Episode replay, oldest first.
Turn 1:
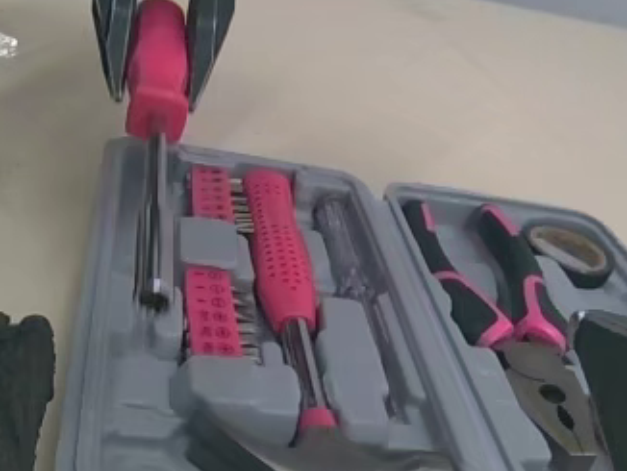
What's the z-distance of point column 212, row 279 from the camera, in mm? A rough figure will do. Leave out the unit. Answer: 257
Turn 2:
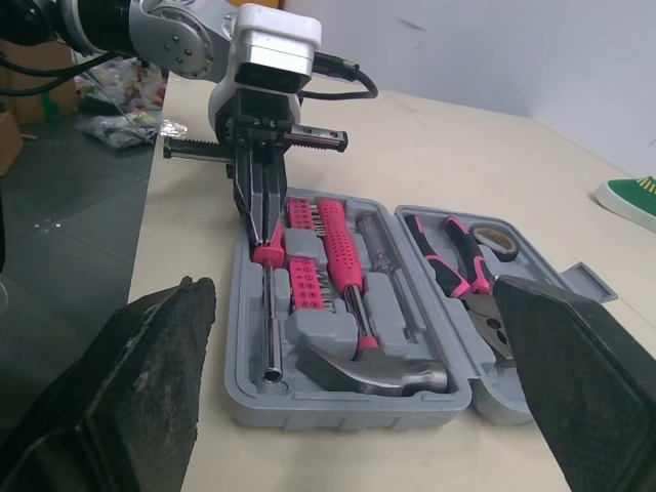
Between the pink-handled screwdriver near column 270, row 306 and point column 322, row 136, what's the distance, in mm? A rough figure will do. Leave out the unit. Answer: 131
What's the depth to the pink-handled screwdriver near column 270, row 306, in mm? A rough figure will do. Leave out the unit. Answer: 215
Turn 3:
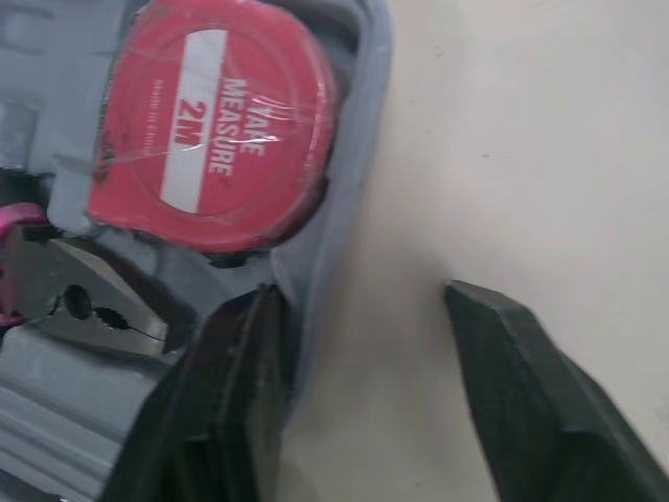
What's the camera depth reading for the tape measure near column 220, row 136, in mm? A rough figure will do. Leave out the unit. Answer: 83
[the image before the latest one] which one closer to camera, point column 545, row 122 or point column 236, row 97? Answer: point column 236, row 97
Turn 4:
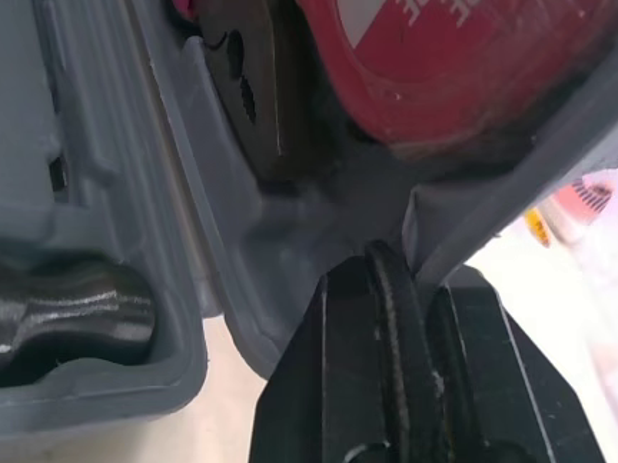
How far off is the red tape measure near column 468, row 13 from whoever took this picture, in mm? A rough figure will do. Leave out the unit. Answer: 73
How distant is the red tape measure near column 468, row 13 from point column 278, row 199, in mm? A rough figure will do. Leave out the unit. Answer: 61
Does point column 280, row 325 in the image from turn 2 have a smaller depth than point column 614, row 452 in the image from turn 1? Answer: no
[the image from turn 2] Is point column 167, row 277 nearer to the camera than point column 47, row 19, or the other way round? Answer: point column 167, row 277
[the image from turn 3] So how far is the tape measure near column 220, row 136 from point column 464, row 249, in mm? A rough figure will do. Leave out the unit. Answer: 59
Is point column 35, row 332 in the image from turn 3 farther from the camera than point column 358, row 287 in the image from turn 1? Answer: no
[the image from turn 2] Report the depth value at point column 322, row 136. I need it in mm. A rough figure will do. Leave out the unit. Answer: 282
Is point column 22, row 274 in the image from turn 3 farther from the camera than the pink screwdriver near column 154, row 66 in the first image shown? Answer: no
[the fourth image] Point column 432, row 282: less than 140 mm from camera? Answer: yes
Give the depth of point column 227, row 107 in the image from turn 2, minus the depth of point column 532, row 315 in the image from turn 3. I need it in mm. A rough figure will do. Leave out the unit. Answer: 180
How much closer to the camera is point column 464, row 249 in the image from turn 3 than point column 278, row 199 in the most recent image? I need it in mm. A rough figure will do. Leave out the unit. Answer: 29
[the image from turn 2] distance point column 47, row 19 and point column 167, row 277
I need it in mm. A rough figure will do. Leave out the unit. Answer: 215
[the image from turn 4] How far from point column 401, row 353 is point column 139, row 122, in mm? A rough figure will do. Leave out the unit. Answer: 99
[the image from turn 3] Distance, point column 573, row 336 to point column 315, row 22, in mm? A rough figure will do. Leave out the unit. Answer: 89
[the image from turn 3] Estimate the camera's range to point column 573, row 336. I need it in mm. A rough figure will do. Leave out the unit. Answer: 85
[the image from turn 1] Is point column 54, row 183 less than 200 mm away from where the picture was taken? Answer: no
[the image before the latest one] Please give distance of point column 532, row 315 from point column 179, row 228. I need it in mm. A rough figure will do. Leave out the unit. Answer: 75
